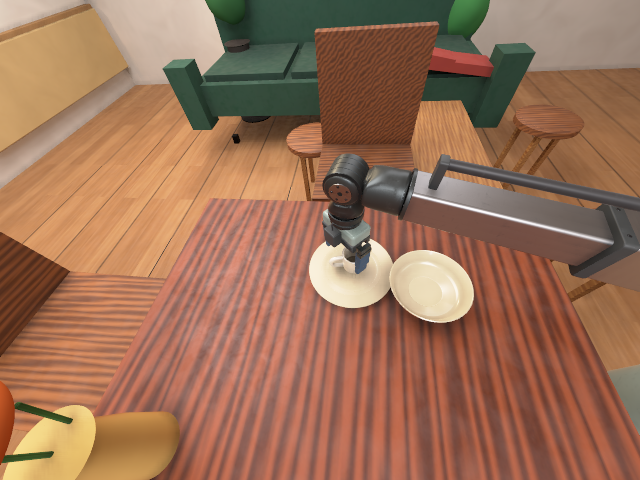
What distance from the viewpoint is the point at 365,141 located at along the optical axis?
4.599 ft

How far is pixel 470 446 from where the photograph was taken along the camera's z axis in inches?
16.71

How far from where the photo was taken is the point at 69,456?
0.296 meters

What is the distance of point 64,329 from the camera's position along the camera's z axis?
873 mm

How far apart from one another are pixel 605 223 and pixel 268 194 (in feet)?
6.185

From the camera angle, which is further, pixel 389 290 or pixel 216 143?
pixel 216 143

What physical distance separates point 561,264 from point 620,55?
324.1cm

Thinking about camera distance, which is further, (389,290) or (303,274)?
(303,274)

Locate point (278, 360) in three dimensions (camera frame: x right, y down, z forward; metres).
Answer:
(-0.089, 0.259, 0.529)

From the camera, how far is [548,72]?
9.601 feet

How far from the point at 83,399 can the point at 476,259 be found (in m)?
1.196

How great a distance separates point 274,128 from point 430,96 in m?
1.522

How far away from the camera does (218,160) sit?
7.657 feet

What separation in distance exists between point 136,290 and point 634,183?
3.152 m

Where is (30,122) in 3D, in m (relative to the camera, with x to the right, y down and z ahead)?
(-2.840, -1.153, 2.414)

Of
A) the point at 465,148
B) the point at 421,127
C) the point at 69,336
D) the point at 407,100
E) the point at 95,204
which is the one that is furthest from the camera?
the point at 95,204

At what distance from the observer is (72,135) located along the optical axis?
285.0cm

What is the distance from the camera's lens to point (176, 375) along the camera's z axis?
52.6 cm

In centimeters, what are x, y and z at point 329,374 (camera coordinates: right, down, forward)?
(2.0, 27.7, 50.6)

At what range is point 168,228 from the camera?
72.80 inches

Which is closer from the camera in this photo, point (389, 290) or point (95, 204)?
point (389, 290)

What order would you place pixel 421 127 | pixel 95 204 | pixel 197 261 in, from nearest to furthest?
pixel 197 261 → pixel 421 127 → pixel 95 204

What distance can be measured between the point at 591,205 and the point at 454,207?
215.7 centimetres
